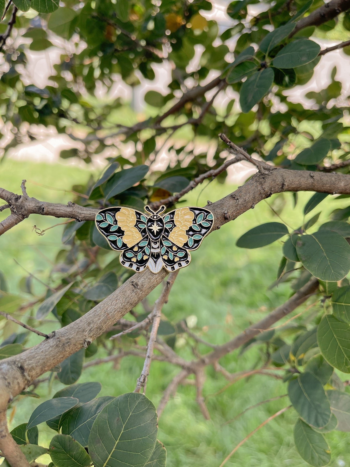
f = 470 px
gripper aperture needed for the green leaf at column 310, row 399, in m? Roughly 0.017 metres.
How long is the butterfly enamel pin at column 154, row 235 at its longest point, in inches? Roughly 1.9 inches.
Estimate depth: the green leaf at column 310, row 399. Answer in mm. Roughly 234 millimetres.
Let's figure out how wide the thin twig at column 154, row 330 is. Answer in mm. Roughly 3 millimetres.
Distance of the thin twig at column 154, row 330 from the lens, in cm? Roughly 19.0 centimetres.
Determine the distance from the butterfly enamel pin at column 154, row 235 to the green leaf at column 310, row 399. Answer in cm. Roughly 11.3 centimetres.
